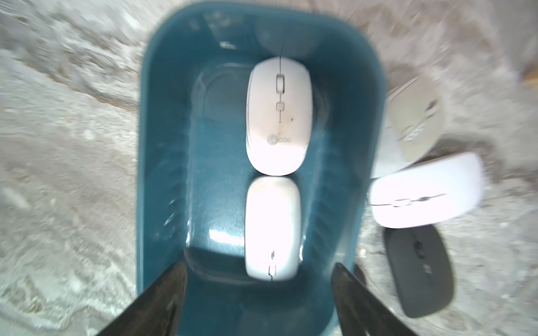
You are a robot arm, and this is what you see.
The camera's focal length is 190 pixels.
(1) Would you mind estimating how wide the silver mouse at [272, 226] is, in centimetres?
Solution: 5.6 cm
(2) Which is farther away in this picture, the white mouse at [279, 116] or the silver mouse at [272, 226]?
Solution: The silver mouse
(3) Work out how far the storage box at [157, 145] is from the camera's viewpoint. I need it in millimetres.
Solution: 148 mm
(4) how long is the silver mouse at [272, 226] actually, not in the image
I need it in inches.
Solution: 4.1 in
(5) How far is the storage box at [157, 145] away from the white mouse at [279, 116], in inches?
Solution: 4.0 in
